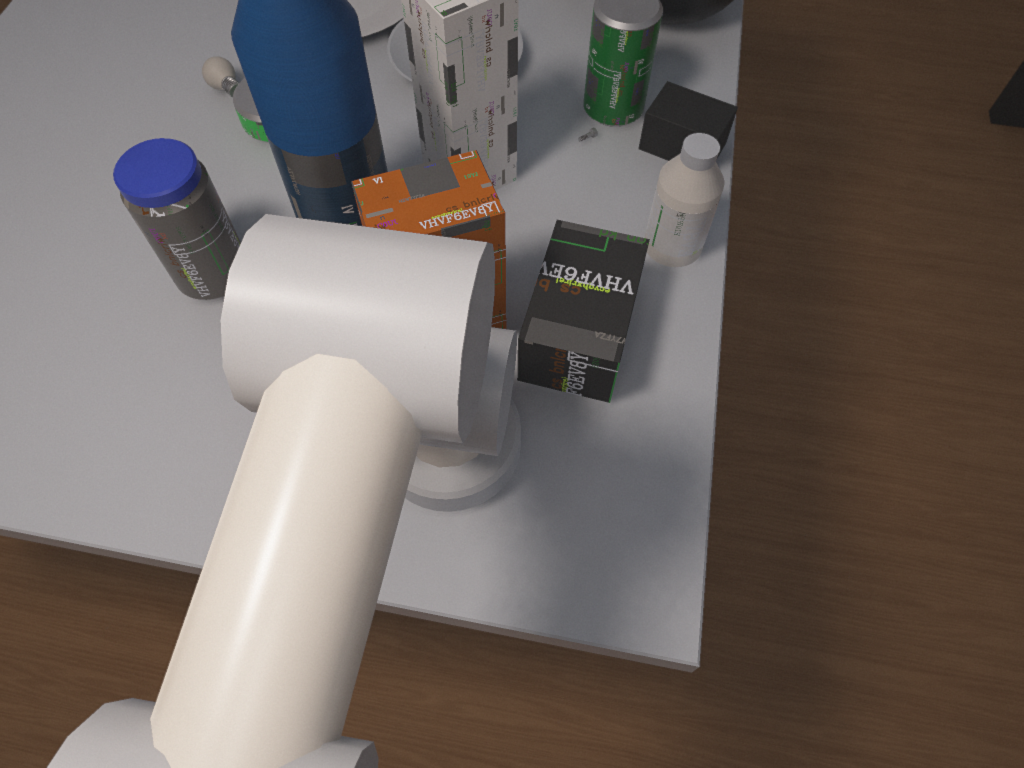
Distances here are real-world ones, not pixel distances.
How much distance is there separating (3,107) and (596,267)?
0.682 m

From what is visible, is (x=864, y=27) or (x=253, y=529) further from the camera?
(x=864, y=27)

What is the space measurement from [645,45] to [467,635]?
973 mm

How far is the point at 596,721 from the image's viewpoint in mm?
1234

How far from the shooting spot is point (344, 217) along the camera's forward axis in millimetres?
633

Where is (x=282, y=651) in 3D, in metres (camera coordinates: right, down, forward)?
(-0.079, 0.092, 0.260)

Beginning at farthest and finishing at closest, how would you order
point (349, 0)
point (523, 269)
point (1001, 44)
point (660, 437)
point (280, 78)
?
point (1001, 44) > point (349, 0) > point (523, 269) > point (660, 437) > point (280, 78)

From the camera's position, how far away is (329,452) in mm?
282

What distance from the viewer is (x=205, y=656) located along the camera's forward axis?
260 mm

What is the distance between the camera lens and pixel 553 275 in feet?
2.052

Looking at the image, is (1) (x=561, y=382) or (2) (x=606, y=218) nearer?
(1) (x=561, y=382)

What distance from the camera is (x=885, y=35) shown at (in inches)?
81.97

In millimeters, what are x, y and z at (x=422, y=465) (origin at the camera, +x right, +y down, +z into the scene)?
(-69, 62, 578)

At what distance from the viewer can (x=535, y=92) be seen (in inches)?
32.81

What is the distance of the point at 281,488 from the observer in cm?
27.7

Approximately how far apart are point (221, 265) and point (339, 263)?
0.414 metres

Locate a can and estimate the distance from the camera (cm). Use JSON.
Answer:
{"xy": [620, 59], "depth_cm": 73.1}

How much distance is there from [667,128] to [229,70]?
470mm

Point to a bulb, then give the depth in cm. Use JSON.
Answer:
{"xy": [220, 74], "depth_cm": 80.6}
